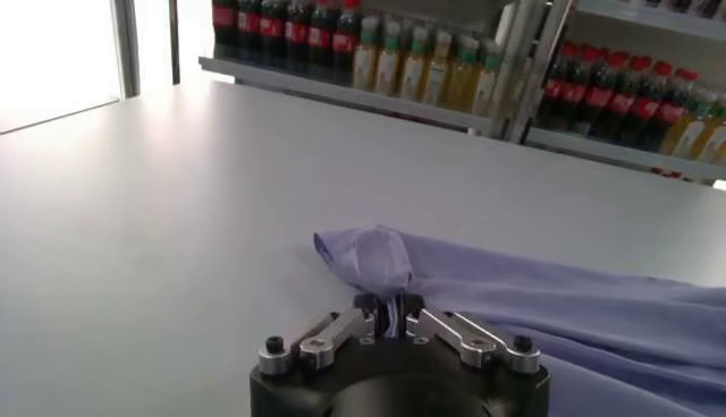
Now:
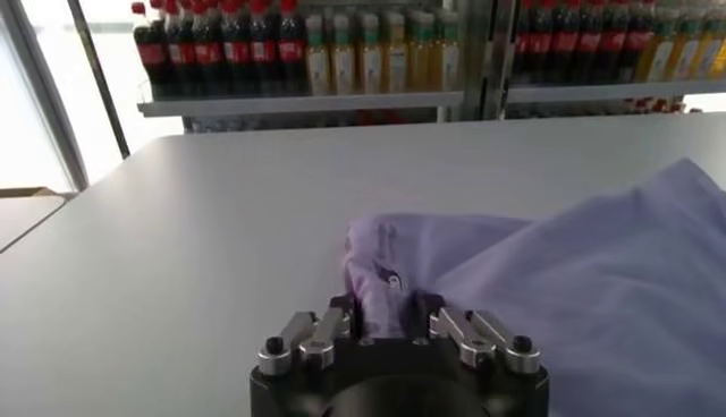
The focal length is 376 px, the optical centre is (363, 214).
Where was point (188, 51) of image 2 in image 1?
[254, 21]
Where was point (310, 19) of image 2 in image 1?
[366, 20]
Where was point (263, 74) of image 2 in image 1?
[313, 57]
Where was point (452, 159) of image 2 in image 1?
[438, 155]
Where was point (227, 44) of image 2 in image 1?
[288, 23]
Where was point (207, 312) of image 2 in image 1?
[196, 193]
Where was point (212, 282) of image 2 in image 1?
[207, 178]
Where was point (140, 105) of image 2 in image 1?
[200, 58]
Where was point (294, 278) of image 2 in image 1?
[269, 192]
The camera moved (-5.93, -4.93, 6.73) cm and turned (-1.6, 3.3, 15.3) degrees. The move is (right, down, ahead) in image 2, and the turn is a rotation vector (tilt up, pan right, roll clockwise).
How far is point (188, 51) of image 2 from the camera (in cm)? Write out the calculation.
In image 1: (254, 21)
Lens distortion: small
Corrected for the turn = (254, 21) rotated by (1.6, -3.3, -15.3) degrees = (178, 43)
Parallax in x = 178 - 188 = -10 px
Pixels from centre = 178 - 363 = -185 px
Depth = (focal length * move right - pixels from centre * move ahead) / parallax = (376 * (-5.93) - (-185) * 6.73) / (-10) = (-2229.68 - (-1245.05)) / (-10) = -984.63 / (-10) = 98.5 cm
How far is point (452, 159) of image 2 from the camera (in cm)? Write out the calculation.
In image 1: (438, 155)
Lens distortion: small
Corrected for the turn = (438, 155) rotated by (1.6, -3.3, -15.3) degrees = (397, 130)
Parallax in x = 397 - 452 = -55 px
Pixels from centre = 397 - 363 = 34 px
Depth = (focal length * move right - pixels from centre * move ahead) / parallax = (376 * (-5.93) - 34 * 6.73) / (-55) = (-2229.68 - 228.82) / (-55) = -2458.5 / (-55) = 44.7 cm
